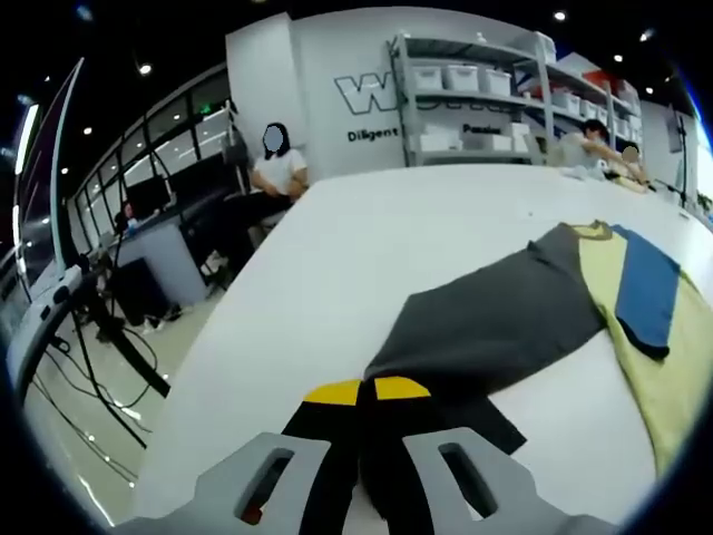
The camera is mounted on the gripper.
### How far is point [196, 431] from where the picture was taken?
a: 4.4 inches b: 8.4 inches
a: 4.4 inches

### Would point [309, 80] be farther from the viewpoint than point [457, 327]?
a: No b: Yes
b: Yes

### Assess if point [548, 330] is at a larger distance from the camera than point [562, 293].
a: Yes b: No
b: No

